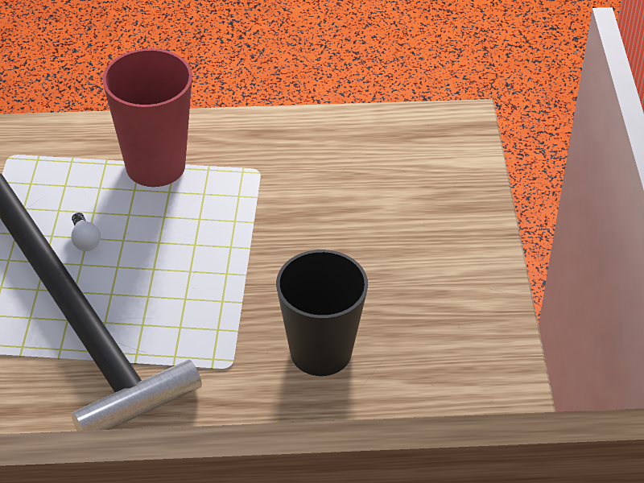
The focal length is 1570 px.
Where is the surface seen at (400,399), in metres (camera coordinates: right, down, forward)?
(0.068, 0.136, 1.352)

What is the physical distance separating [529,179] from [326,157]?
4.345ft

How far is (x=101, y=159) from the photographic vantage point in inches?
61.05

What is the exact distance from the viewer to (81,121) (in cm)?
159.2

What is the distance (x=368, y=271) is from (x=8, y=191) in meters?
0.349

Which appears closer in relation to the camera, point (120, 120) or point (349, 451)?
point (349, 451)

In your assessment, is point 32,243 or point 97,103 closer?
point 32,243

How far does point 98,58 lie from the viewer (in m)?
3.051

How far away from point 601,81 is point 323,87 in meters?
1.502

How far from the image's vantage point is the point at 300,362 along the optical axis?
1362 millimetres

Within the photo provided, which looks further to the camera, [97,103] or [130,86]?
[97,103]

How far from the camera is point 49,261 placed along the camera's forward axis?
142.2 centimetres

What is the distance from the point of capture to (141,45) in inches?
121.23

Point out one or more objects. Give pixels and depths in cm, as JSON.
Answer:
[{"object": "bulb", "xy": [84, 233], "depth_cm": 144.6}]

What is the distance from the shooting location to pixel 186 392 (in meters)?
1.338

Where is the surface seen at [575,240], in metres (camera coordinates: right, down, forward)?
(0.271, -0.001, 1.673)

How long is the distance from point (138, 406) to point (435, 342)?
0.272 m

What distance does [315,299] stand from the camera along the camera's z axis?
137.8 cm
